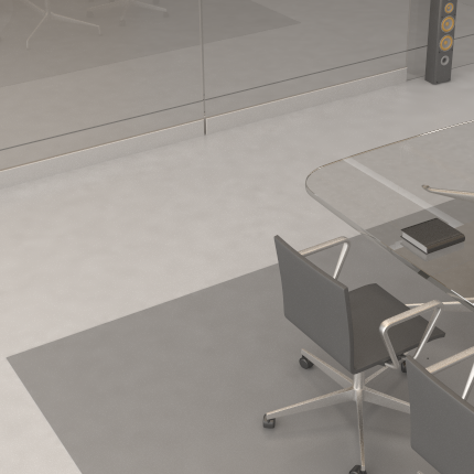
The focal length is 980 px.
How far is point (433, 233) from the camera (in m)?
3.707
